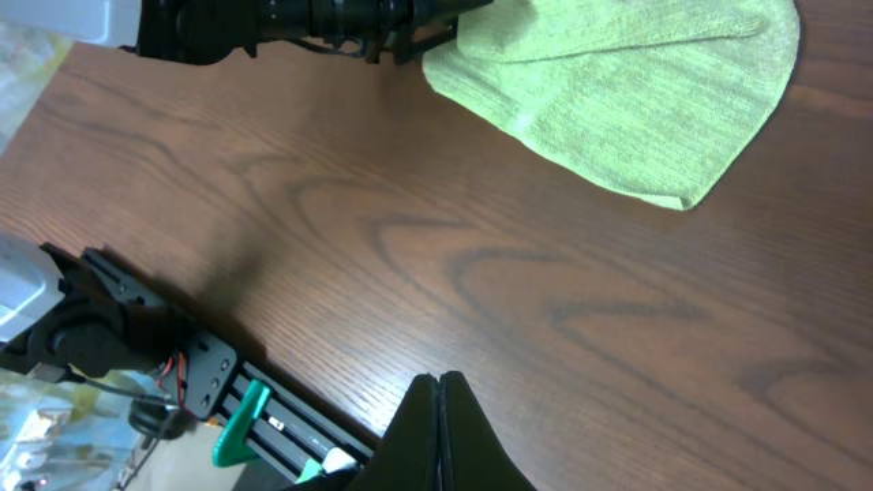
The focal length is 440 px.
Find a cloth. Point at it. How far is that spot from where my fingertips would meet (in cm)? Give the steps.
Where the fingertips would meet: at (431, 406), depth ≈ 9.5 cm
Cloth: at (632, 86), depth ≈ 38.9 cm
Forward = object depth - fingertip depth = 38.9 - 9.5 = 29.4 cm
Right of the fingertips ≈ 17.7 cm
Down from the fingertips ≈ -17.4 cm
Distance = sqrt(forward^2 + right^2 + down^2) = sqrt(29.4^2 + 17.7^2 + (-17.4)^2) = 38.5 cm
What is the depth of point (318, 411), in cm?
38.8
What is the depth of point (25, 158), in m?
0.69
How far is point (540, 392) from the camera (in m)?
0.34
